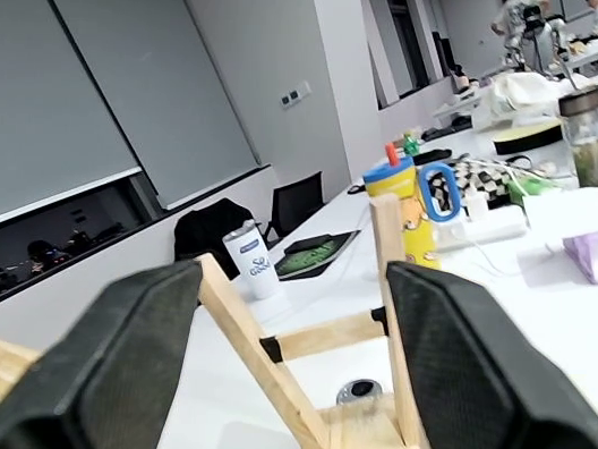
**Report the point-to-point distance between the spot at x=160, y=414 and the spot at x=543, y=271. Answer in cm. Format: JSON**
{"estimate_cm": 57.2}

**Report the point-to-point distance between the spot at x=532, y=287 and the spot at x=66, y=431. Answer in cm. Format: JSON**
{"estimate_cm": 55.8}

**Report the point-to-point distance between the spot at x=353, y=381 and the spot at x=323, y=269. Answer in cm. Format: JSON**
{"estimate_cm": 43.4}

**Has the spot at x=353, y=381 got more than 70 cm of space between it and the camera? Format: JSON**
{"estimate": false}

